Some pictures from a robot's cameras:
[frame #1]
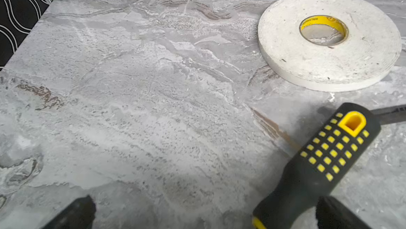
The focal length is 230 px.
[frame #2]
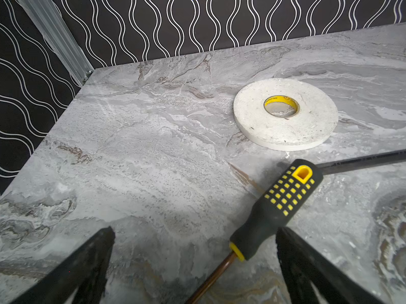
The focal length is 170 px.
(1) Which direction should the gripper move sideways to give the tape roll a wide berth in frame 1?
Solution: Left
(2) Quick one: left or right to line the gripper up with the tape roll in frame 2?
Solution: Right
